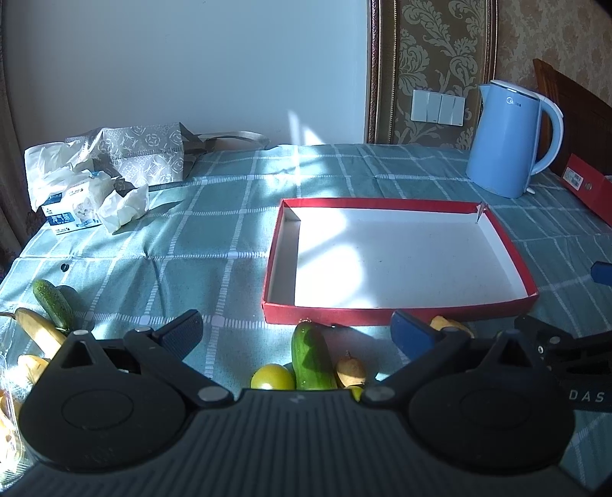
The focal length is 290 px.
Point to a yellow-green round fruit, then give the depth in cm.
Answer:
[272, 377], 20.1 cm

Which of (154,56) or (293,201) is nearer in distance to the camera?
(293,201)

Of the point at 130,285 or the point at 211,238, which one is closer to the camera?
the point at 130,285

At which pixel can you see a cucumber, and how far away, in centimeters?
[311,358], 21.6 centimeters

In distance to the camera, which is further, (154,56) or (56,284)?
(154,56)

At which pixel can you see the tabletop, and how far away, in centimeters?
(214,245), 37.1 centimeters

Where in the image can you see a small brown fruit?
(351,371)

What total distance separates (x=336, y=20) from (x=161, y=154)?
54.4cm

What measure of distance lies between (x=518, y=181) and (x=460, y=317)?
41.3 cm

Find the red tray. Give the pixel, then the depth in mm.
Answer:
[408,267], 327 mm

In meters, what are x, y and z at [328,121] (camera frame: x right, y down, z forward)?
(0.089, -0.346, 0.760)

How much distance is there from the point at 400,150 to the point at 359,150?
0.106 meters

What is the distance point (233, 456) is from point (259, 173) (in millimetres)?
530

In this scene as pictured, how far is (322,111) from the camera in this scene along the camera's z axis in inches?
29.17

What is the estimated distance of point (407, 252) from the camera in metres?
0.348

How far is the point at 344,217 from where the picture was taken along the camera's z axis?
401 millimetres

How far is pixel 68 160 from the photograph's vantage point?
399mm

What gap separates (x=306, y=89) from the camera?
0.698m

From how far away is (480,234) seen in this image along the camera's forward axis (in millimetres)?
369

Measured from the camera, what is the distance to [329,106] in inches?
28.63

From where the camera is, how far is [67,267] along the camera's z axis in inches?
13.22

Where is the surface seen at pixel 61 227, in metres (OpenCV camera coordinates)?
(-0.444, -0.030, 0.401)
